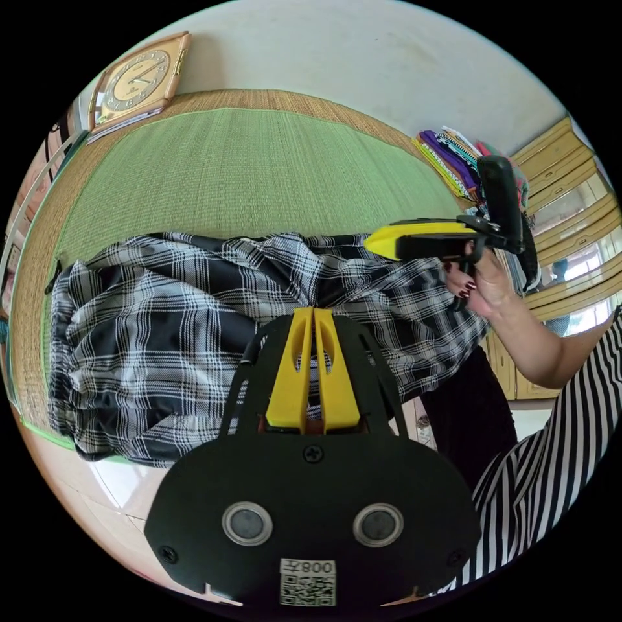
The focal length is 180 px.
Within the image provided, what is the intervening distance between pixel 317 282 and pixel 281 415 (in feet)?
0.606

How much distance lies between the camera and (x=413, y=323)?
10.92 inches

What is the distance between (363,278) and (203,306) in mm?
219

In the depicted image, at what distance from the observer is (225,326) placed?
0.179 meters

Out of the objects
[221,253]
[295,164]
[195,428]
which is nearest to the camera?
[195,428]

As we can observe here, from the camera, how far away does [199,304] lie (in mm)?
170

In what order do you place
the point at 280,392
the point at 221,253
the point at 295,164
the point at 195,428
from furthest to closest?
1. the point at 295,164
2. the point at 221,253
3. the point at 195,428
4. the point at 280,392

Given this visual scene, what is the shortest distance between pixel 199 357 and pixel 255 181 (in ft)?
0.974

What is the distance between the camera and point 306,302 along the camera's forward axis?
22.6 cm

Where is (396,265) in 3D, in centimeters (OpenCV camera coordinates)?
(14.5, -9.1, 29.4)

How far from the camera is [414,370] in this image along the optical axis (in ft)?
0.810

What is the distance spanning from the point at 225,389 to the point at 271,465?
0.146 meters

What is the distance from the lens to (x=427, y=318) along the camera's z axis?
11.62 inches

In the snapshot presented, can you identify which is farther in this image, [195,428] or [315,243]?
[315,243]

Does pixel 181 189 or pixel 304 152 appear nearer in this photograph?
pixel 181 189

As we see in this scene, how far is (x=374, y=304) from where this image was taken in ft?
0.865

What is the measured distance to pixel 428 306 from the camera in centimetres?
30.4

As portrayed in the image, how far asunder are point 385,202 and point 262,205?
285 mm

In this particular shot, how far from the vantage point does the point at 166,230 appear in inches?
7.62

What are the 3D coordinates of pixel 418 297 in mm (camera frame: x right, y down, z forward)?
(189, -37, 301)

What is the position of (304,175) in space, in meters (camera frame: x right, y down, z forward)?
(-0.019, -0.281, 0.300)

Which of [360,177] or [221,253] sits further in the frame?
[360,177]

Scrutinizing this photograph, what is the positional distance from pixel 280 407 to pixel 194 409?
14.7 cm
